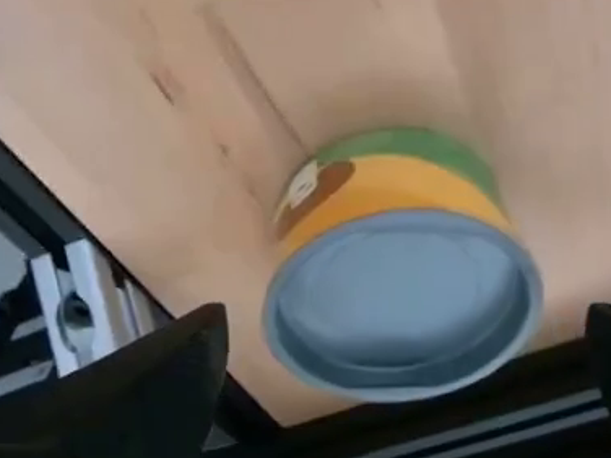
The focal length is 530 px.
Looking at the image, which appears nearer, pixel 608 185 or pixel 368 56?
pixel 368 56

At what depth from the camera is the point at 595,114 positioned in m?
0.121

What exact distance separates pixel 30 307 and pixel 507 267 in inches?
5.04

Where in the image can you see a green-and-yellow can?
[402, 294]

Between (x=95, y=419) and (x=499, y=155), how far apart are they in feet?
0.348

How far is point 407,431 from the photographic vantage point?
0.194m

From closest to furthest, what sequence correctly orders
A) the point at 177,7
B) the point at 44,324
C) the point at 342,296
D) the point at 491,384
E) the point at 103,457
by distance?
the point at 103,457 < the point at 177,7 < the point at 342,296 < the point at 44,324 < the point at 491,384

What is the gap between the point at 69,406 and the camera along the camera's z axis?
67 mm

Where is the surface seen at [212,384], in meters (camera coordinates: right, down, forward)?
(-0.017, 0.029, 0.101)

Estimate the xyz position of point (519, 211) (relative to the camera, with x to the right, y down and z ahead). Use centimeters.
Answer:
(5.9, -0.5, 14.1)

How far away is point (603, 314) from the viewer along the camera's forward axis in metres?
0.097

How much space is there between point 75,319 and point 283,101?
0.082 m

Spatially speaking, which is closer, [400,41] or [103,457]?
[103,457]

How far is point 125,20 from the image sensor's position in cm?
11.1

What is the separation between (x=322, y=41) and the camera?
0.369 feet

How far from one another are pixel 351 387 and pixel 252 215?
5.3 cm

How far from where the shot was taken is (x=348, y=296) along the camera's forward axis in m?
0.131

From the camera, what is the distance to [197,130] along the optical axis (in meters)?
0.127
